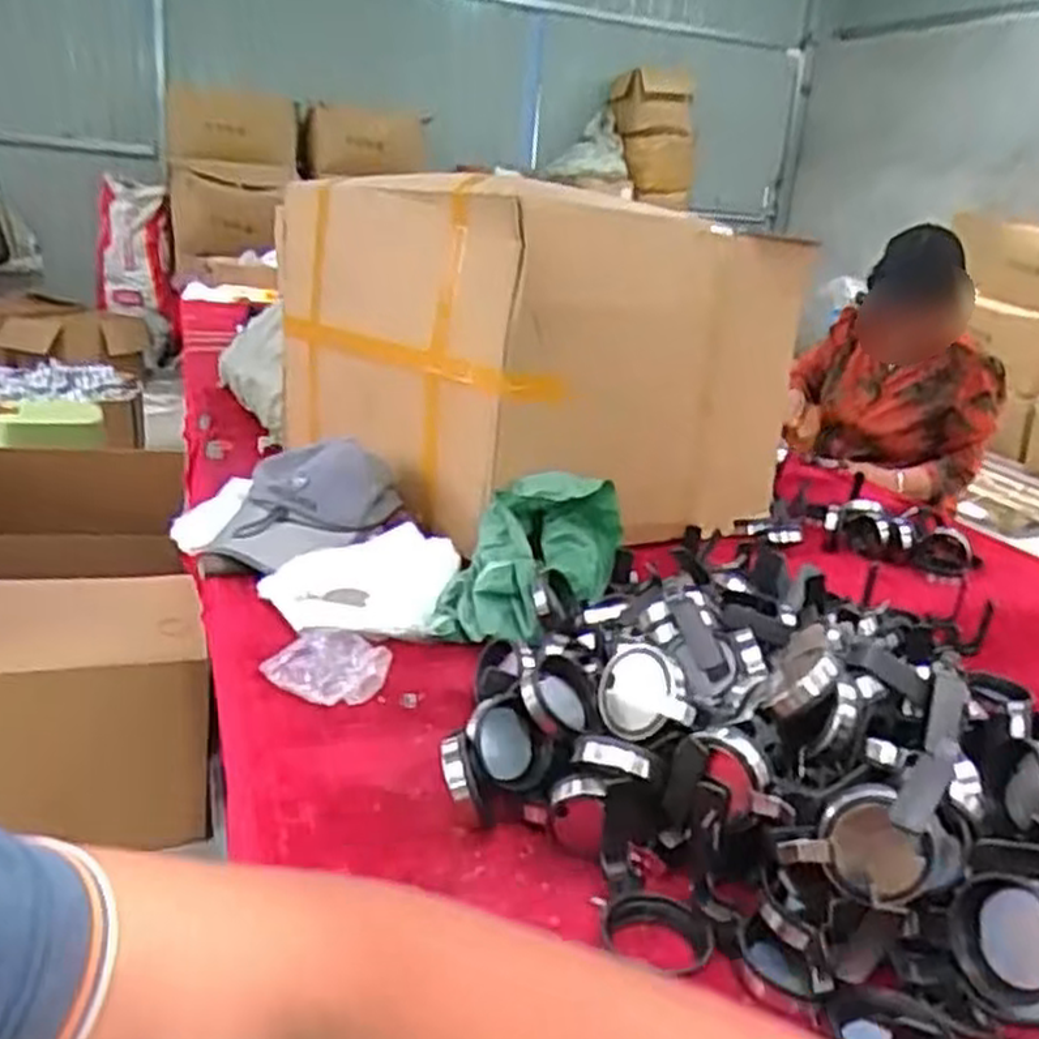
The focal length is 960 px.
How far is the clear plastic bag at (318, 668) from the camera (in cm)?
89.4
